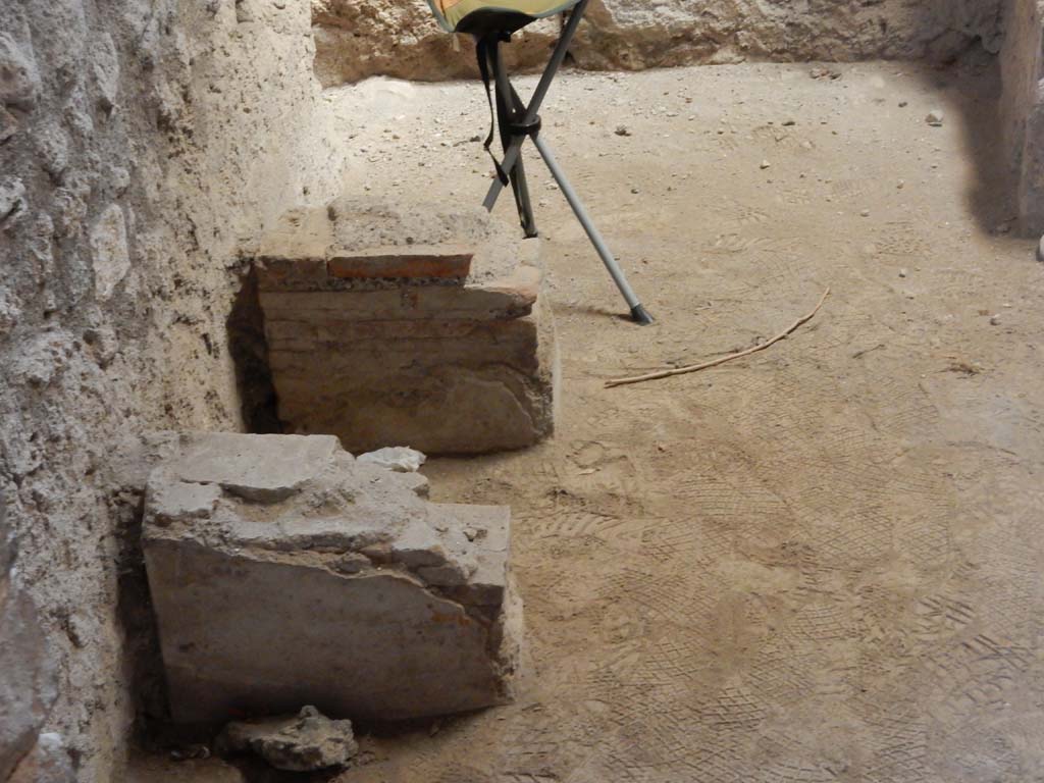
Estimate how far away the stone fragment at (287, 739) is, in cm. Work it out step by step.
Opposite edges: (222, 750), (353, 728)
Real span ≈ 14.6 cm
Span in the image = √((353 − 222)² + (750 − 728)²) = 133 px
Focal length ≈ 1810 px
Depth = focal length × real span ÷ span in the image = 1810 × 14.6 ÷ 133 = 198.7 cm
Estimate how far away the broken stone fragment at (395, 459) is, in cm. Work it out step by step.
Opposite edges: (357, 459), (426, 459)
Real span ≈ 9.4 cm
Span in the image = 426 − 357 = 69 px
Depth = focal length × real span ÷ span in the image = 1810 × 9.4 ÷ 69 = 246.6 cm
